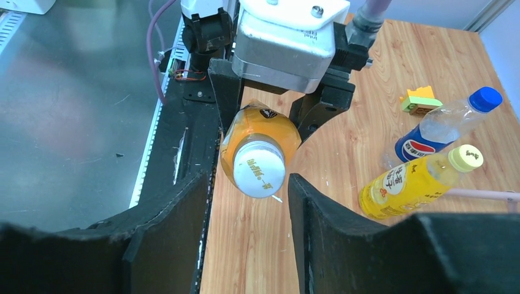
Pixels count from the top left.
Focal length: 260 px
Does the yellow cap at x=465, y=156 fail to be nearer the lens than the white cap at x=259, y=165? yes
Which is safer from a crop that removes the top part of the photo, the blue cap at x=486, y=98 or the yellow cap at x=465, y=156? the yellow cap
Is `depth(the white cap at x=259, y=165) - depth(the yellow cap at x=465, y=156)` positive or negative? negative
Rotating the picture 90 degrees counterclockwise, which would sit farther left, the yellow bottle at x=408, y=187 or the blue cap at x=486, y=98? the blue cap
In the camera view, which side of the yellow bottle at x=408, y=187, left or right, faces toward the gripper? left
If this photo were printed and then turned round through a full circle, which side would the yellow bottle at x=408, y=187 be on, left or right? right
